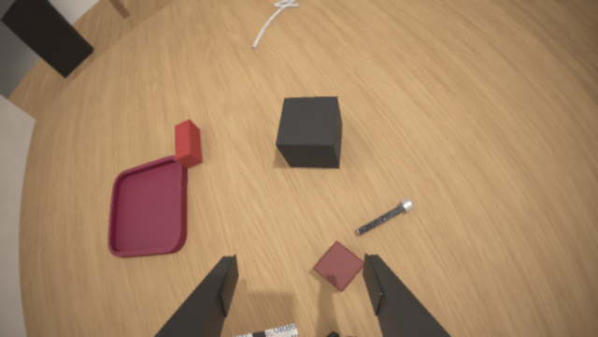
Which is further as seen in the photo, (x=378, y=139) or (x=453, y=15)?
(x=453, y=15)

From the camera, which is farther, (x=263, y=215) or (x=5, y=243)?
(x=5, y=243)

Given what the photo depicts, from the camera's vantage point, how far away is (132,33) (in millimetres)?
541

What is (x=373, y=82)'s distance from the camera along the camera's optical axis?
31.0cm

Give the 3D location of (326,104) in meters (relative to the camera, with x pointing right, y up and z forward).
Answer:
(0.026, 0.059, 0.249)

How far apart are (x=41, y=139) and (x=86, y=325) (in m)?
0.527

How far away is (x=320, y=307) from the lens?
9.04 inches

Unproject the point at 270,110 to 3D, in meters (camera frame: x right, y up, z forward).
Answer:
(-0.035, 0.070, 0.328)

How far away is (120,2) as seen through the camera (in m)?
1.873

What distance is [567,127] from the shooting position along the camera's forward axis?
0.735 ft

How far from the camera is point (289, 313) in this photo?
0.233 m

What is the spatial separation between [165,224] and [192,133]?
114 mm

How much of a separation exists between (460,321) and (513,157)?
0.178 meters

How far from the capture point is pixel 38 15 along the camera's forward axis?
1.322 metres

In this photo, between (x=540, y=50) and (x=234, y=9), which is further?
(x=234, y=9)

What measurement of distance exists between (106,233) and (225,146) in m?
0.222

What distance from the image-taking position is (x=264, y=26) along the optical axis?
15.49 inches
